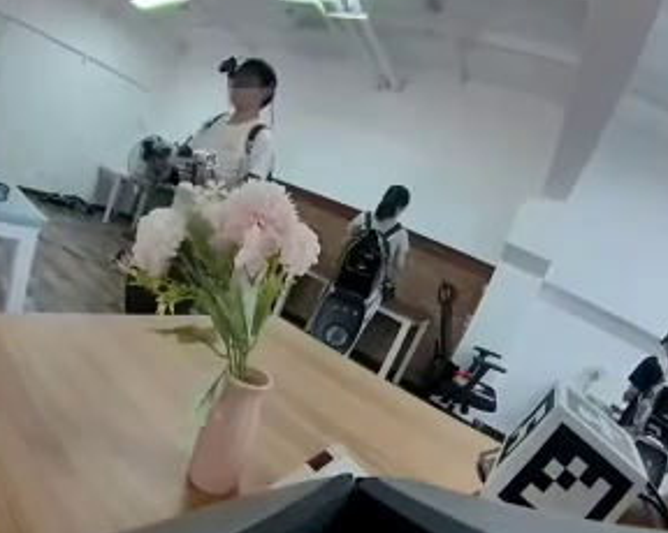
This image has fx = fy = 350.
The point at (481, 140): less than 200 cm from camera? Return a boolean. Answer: false
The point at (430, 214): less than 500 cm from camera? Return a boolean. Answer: true
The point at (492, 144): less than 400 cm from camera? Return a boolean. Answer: true
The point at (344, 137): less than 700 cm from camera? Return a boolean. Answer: true
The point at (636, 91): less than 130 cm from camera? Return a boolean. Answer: false
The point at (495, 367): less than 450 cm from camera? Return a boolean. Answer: true
